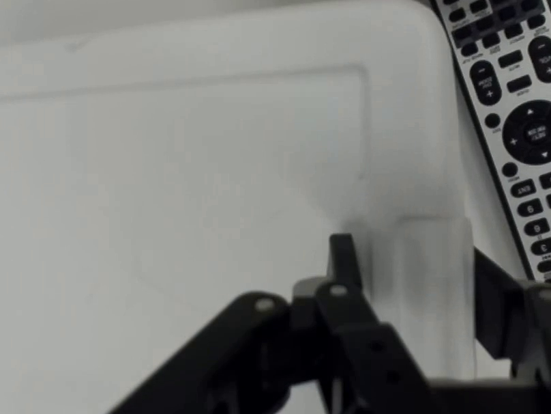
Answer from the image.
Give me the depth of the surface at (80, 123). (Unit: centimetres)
18.8 centimetres
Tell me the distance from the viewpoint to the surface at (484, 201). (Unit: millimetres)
256 millimetres
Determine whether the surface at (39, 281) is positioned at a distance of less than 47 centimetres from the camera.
yep
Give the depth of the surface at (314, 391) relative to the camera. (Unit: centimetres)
16.8 centimetres
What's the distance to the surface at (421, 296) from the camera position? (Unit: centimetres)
14.5 centimetres
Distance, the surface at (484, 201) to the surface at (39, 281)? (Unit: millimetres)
212 millimetres
